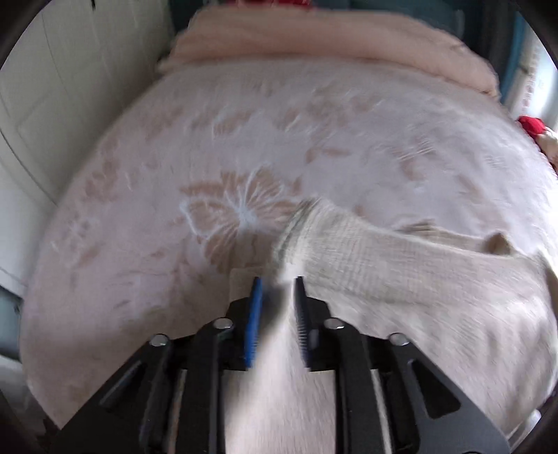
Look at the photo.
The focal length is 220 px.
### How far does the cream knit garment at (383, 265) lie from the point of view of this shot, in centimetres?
Estimated at 16.5 centimetres.

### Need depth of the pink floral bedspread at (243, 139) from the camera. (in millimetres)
The camera is 280 millimetres from the pink floral bedspread at (243, 139).

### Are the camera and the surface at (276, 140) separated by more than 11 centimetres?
yes

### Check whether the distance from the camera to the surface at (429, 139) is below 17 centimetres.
no

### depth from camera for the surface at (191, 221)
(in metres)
Roughly 0.212 metres from the viewpoint.

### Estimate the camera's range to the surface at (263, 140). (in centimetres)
That's 27.8 centimetres.

